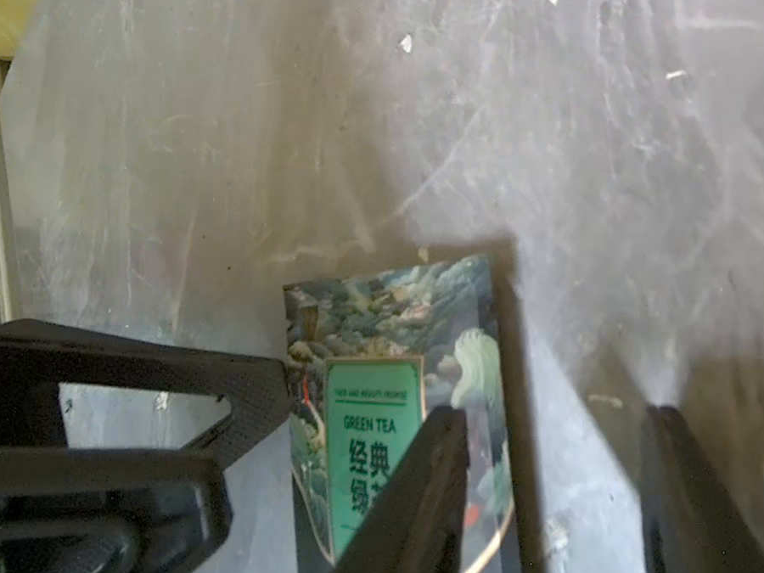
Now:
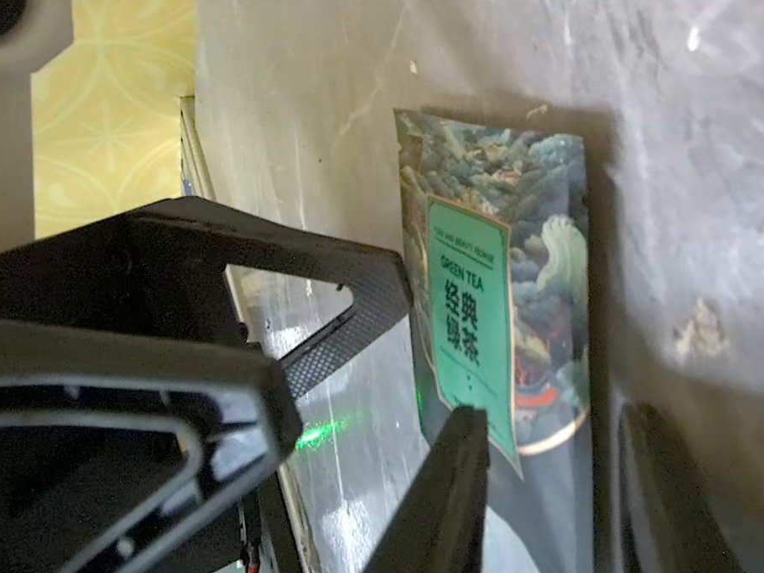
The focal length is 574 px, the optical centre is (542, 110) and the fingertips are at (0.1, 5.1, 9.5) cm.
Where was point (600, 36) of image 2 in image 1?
[718, 375]
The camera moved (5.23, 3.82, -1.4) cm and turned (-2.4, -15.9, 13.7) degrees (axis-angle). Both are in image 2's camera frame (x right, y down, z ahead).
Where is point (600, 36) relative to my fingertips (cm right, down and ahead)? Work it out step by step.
Match in image 1: (718, 375)
Lens distortion: small
With the camera's turn undone = (718, 375) rotated by (2.4, 15.9, -13.7) degrees = (974, 309)
Disparity in x = 974 - 600 = 374 px
Pixels from centre = 974 - 542 = 432 px
Depth = (focal length · move right - pixels from centre · move ahead) / disparity = (574 · 5.23 - 432 · (-1.4)) / 374 = (3002.02 - (-604.8)) / 374 = 3606.82 / 374 = 9.6 cm
Right of the camera = (x - centre x) · depth / focal length = (600 - 542) · 9.6 / 574 = 1.0 cm
Down from the camera = (y - centre y) · depth / focal length = (36 - 110) · 9.6 / 574 = -1.2 cm
Offset = (right, down, depth) - fingertips = (1.0, -1.2, 9.6) - (0.1, 5.1, 9.5) = (0.9, -6.3, 0.1) cm
Is that point where the fingertips would close? no
